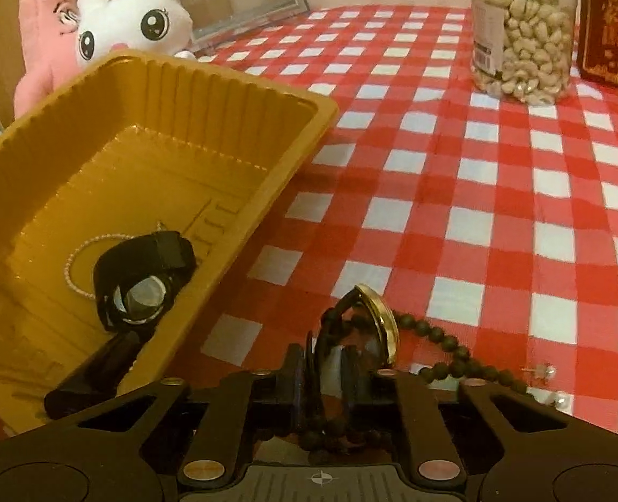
[request] For the cashew jar and the point at (510,230), which is farther from the camera?
[reply] the cashew jar
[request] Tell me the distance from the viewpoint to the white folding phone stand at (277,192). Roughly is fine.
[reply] I can't tell, because I don't see any white folding phone stand.
[request] Work out how far the point at (102,1) is from the camera's viewpoint. Roughly is fine.
[reply] 12 in
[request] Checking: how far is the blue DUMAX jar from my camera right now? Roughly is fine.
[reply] This image doesn't seem to have a blue DUMAX jar in it.
[request] Can the camera see the tray right now? (Y/N)
[reply] Y
[request] For this image, determine the depth of the point at (363,194). Roughly is fine.
[reply] 11 in
[request] Is there a black watch in view? (Y/N)
[reply] Y
